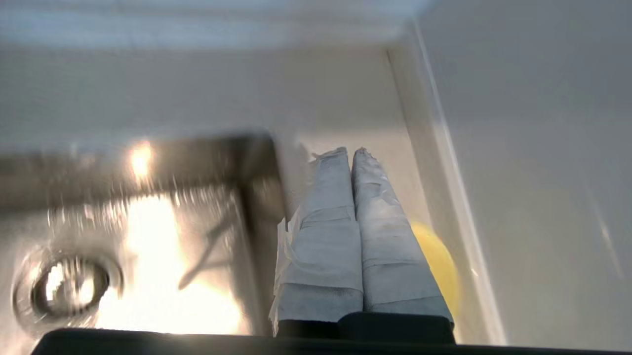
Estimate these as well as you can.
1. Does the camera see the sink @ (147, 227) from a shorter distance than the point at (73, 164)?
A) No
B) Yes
A
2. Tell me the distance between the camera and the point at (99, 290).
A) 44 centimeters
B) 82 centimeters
A
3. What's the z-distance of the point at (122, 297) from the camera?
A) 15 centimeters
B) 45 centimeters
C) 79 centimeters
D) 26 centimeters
B
